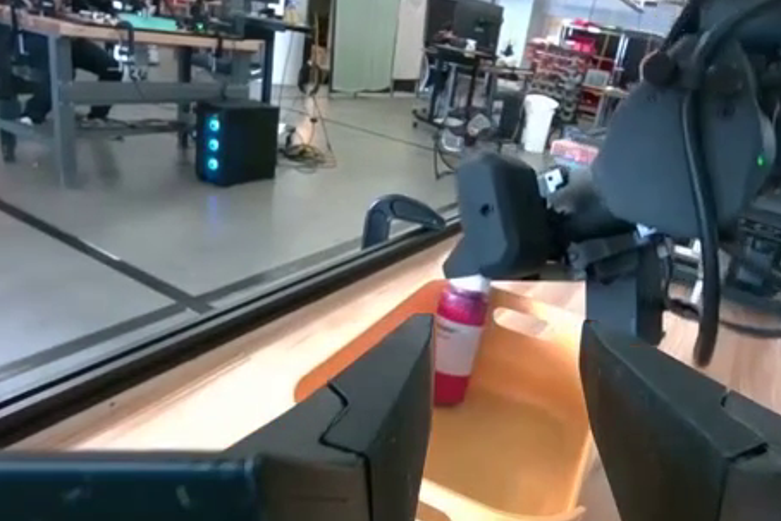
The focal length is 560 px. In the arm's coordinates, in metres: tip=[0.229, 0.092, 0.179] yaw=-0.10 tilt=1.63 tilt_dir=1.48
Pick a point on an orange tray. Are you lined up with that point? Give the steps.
Orange tray: at (508, 435)
Going straight down, the gripper lands: below the image
Offset right in the image: about 0.050 m
Offset up in the image: about 0.234 m
Image right, in the arm's axes = (cos(yaw), sin(yaw)) = (cos(-0.10), sin(-0.10)) = (0.995, -0.100)
Image up, in the arm's axes = (-sin(yaw), cos(yaw)) = (0.100, 0.995)
Move = offset right * image right + offset up * image up = 0.050 * (0.995, -0.100) + 0.234 * (0.100, 0.995) = (0.073, 0.228) m
Goal = tip + move = (0.229, 0.092) + (0.073, 0.228) = (0.302, 0.320) m
Length of the move = sqrt(0.073^2 + 0.228^2) = 0.239 m
Lined up (within 0.02 m)? 0.239 >= 0.02, so no
